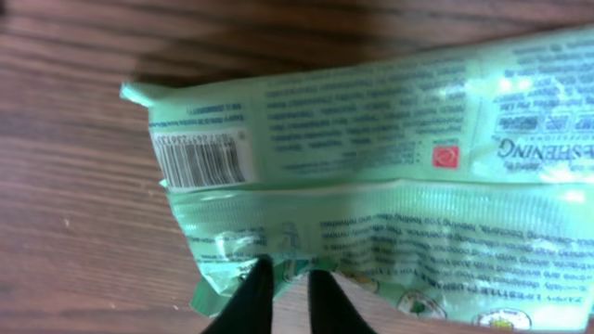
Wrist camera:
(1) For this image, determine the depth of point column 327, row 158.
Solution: 85 mm.
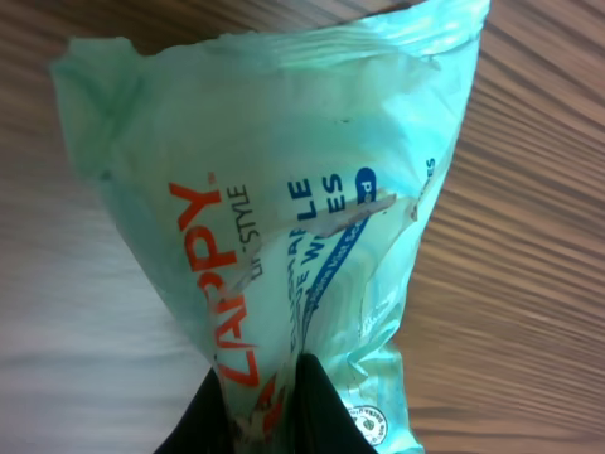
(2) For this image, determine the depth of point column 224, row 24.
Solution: 94 mm.
